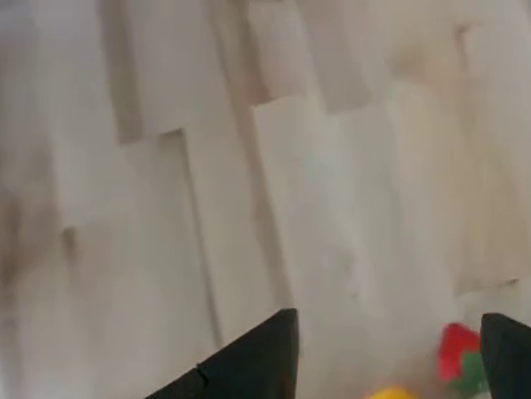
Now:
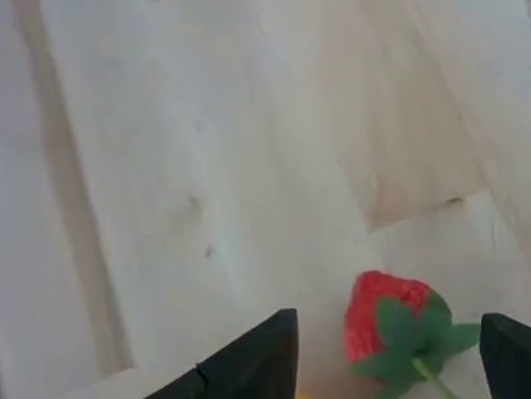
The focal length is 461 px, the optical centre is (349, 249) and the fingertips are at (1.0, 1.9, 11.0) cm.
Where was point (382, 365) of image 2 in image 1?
[460, 382]
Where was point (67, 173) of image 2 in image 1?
[267, 235]
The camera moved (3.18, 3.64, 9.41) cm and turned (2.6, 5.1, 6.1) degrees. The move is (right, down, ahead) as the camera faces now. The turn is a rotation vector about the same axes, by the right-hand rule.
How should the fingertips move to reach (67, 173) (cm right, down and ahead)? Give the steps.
In image 1: (267, 235)
Lens distortion: small
Without the rotation = (267, 235) rotated by (-2.6, -5.1, -6.1) degrees = (224, 267)
Shift in x = 224 - 67 = 157 px
Pixels from centre = 224 - 349 = -125 px
Depth = (focal length * move right - pixels from centre * move ahead) / shift = (461 * 3.18 - (-125) * 9.41) / 157 = (1465.98 - (-1176.25)) / 157 = 2642.23 / 157 = 16.8 cm
Right of the camera = (x - centre x) * depth / focal length = (67 - 349) * 16.8 / 461 = -10.3 cm
Down from the camera = (y - centre y) * depth / focal length = (173 - 249) * 16.8 / 461 = -2.8 cm
From the fingertips = (right, down, depth) - fingertips = (-10.3, -2.8, 16.8) - (1.0, 1.9, 11.0) = (-11.3, -4.7, 5.8) cm
Would closing now pinch that exact spot? no
